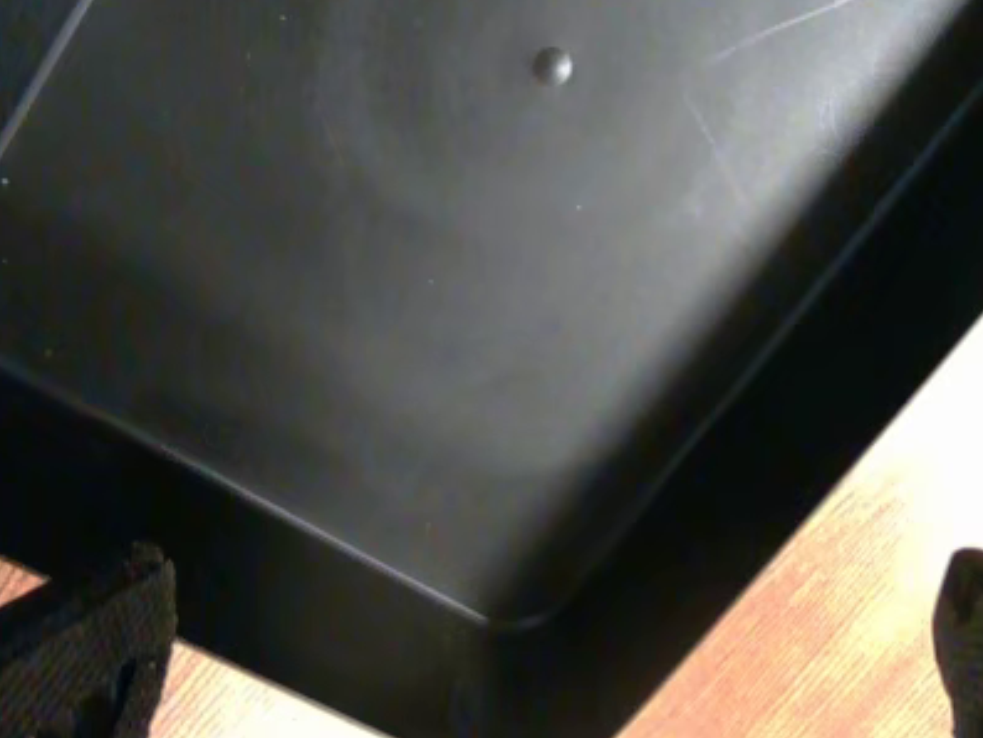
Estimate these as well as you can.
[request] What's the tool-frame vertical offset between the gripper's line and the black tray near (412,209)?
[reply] up: 1.3 cm
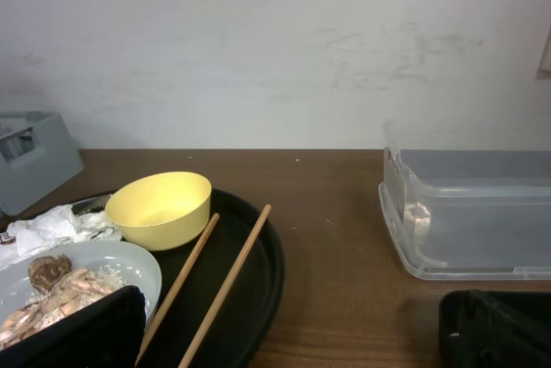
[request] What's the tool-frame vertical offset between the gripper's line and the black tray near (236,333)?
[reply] down: 16.2 cm
